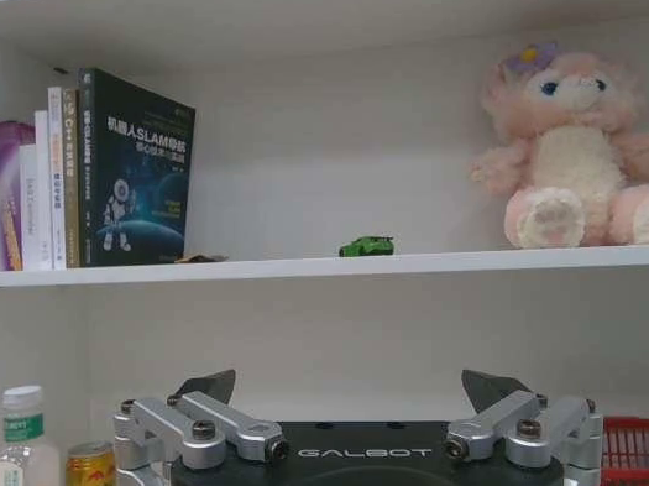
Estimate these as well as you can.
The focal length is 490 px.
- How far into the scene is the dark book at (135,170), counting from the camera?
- ~690mm
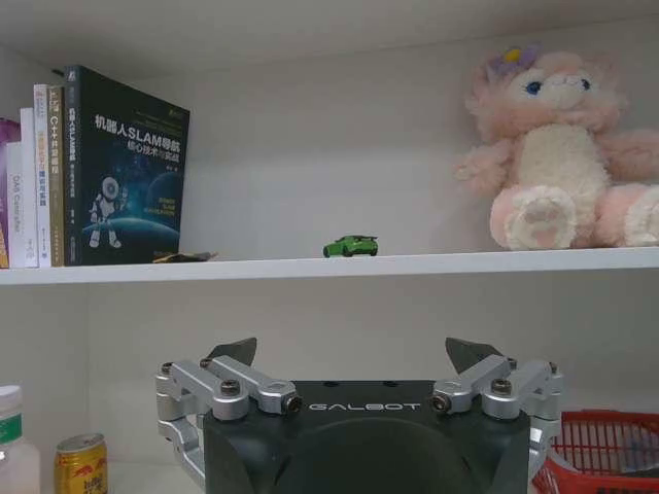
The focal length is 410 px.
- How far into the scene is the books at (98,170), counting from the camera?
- ~538mm
